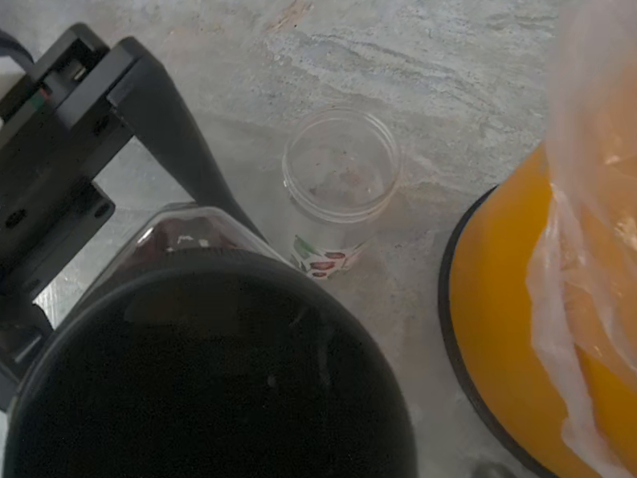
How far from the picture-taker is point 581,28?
0.237 meters

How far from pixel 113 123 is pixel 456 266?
299mm

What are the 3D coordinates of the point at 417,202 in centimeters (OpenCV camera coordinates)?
(7.6, -2.9, 46.6)

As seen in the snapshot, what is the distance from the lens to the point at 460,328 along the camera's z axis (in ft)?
1.337

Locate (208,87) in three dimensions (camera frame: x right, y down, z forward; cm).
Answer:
(-10.3, -13.0, 47.7)

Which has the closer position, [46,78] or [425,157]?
[46,78]

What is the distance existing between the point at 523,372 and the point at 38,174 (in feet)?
0.940

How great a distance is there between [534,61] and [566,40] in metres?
0.303

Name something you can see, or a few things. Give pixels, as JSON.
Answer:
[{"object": "small clear jar", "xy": [342, 170]}]

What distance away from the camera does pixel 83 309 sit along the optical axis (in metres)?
0.099

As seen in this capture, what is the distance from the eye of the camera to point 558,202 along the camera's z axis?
0.234 m

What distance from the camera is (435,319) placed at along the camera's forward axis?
439 mm

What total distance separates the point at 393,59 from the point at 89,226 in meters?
0.375

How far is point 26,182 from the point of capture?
16.0cm

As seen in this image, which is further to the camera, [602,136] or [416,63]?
[416,63]

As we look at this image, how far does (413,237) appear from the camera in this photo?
456 millimetres

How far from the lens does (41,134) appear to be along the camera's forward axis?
0.156 metres
